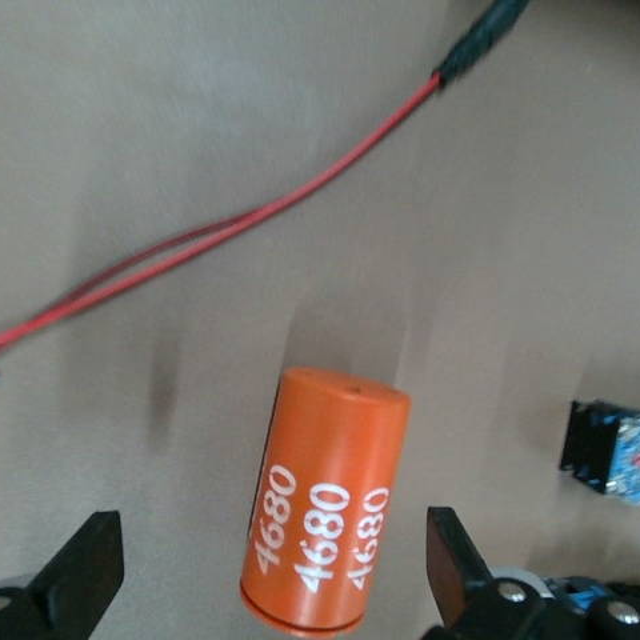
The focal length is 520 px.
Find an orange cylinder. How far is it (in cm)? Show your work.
Position in the image: (326, 512)
Edges: (256, 491), (386, 518)
Size in the image = √((386 − 256)² + (518 − 491)²) = 133 px
Physical size ≈ 4.4 cm
Depth = focal length × physical size ÷ size in the image = 520 × 4.4 ÷ 133 = 17.2 cm
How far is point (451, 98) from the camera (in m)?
0.20
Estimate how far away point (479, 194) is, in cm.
20.5
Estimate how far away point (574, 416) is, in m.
0.22
